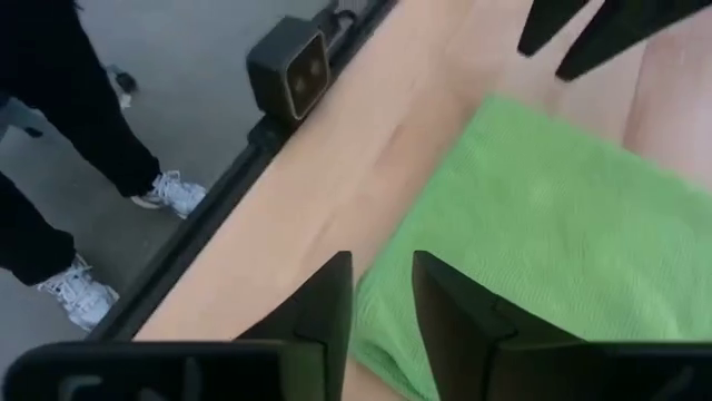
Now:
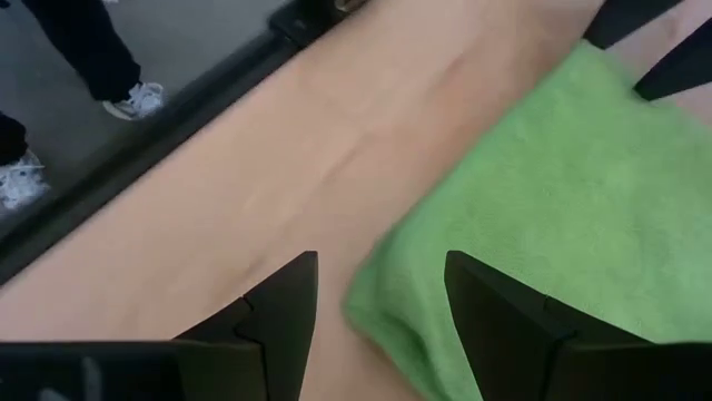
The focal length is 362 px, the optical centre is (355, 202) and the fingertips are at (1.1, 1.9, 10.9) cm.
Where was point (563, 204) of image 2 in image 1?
[495, 226]
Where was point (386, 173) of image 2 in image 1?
[355, 232]
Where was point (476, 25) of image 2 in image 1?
[407, 95]
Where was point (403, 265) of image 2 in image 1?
[371, 303]
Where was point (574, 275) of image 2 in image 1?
[511, 281]
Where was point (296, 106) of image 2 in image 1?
[280, 198]
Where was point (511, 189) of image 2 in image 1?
[453, 220]
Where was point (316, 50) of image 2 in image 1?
[286, 152]
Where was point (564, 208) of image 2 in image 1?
[496, 230]
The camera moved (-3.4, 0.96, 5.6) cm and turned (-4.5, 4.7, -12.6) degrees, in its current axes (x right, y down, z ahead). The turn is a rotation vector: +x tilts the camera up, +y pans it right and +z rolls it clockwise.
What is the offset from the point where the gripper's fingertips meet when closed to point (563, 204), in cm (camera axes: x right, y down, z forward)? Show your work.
In image 1: (495, 226)
Lens distortion: small
Without the rotation = (495, 226) rotated by (4.5, -4.7, 12.6) degrees = (456, 223)
Parallax in x = 456 - 563 = -107 px
Pixels from centre = 456 - 355 = 101 px
Depth = (focal length · move right - pixels from centre · move ahead) / parallax = (362 · (-3.4) - 101 · 5.6) / (-107) = (-1230.8 - 565.6) / (-107) = -1796.4 / (-107) = 16.8 cm
Right of the camera = (x - centre x) · depth / focal length = (563 - 355) · 16.8 / 362 = 9.7 cm
Down from the camera = (y - centre y) · depth / focal length = (204 - 202) · 16.8 / 362 = 0.1 cm
From the fingertips = (right, down, depth) - fingertips = (9.7, 0.1, 16.8) - (1.1, 1.9, 10.9) = (8.6, -1.8, 5.9) cm
Is that point where the fingertips would close? no
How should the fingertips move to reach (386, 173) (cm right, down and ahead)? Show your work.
In image 1: (355, 232)
Lens distortion: small
Without the rotation = (355, 232) rotated by (4.5, -4.7, 12.6) degrees = (322, 200)
Parallax in x = 322 - 386 = -64 px
Pixels from centre = 322 - 355 = -33 px
Depth = (focal length · move right - pixels from centre · move ahead) / parallax = (362 · (-3.4) - (-33) · 5.6) / (-64) = (-1230.8 - (-184.8)) / (-64) = -1046 / (-64) = 16.3 cm
Right of the camera = (x - centre x) · depth / focal length = (386 - 355) · 16.3 / 362 = 1.4 cm
Down from the camera = (y - centre y) · depth / focal length = (173 - 202) · 16.3 / 362 = -1.3 cm
From the fingertips = (right, down, depth) - fingertips = (1.4, -1.3, 16.3) - (1.1, 1.9, 10.9) = (0.3, -3.2, 5.4) cm
Is that point where the fingertips would close? no
